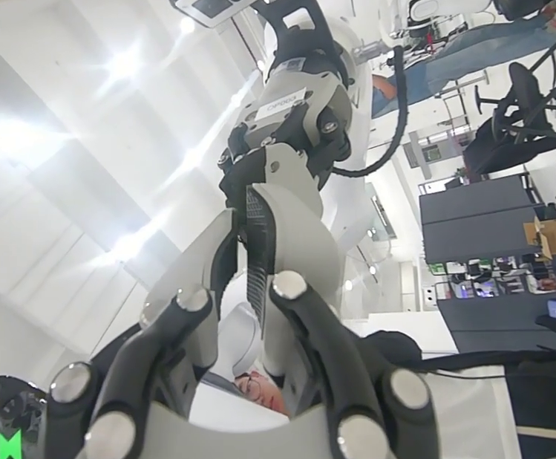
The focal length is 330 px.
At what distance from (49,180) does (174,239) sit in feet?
6.725

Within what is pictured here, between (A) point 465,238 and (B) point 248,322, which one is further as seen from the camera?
(A) point 465,238

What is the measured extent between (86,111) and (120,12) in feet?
6.110

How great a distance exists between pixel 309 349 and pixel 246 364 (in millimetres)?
529

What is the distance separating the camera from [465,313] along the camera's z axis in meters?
4.391

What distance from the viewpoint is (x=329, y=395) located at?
6.9 cm

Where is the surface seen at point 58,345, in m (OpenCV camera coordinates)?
(-3.254, 1.695, 4.622)

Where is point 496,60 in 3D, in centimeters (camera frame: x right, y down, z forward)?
(161.3, -128.7, 261.9)

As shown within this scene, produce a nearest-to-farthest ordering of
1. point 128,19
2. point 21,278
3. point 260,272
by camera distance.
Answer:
1. point 260,272
2. point 21,278
3. point 128,19

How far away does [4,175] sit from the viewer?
156.85 inches

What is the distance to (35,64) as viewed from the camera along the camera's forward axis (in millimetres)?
4026

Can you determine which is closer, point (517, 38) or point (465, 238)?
point (517, 38)

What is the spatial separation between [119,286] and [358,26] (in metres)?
5.461

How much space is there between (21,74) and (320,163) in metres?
5.472

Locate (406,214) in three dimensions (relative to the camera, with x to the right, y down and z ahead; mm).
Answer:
(2082, -289, 5799)

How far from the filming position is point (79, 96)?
173.09 inches

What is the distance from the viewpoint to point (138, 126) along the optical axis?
4.979 meters

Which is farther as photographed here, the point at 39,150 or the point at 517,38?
the point at 39,150

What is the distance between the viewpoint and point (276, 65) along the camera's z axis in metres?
0.239

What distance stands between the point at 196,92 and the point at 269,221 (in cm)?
634.0

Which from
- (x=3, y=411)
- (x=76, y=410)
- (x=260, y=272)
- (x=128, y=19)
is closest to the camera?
(x=76, y=410)

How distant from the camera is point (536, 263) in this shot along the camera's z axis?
12.999 ft

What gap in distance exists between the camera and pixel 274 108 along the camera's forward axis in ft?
0.678
